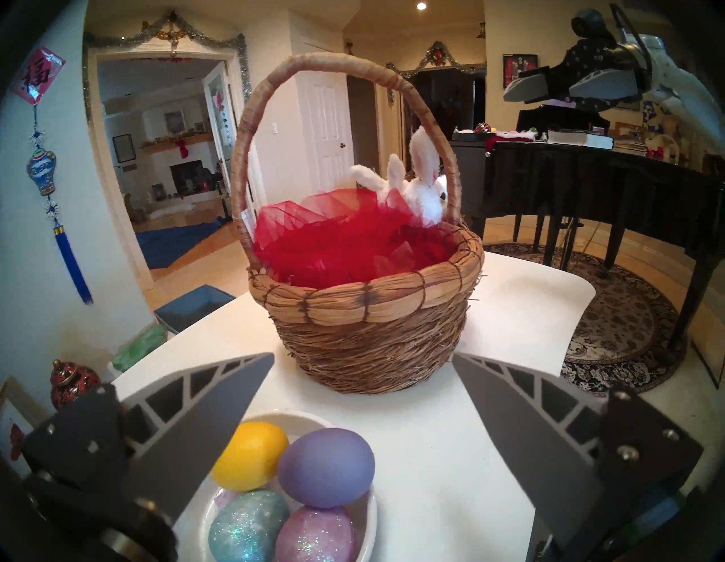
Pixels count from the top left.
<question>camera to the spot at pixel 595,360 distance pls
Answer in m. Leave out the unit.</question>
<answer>1.194</answer>
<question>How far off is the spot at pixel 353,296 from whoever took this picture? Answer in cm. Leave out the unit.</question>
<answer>19.2</answer>
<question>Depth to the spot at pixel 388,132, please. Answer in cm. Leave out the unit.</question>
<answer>451.6</answer>
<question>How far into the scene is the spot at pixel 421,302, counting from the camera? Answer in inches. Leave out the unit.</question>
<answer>7.9</answer>
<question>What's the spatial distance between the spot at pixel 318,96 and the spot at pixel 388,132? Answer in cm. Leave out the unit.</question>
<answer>193.3</answer>
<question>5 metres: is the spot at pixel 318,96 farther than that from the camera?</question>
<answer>no</answer>
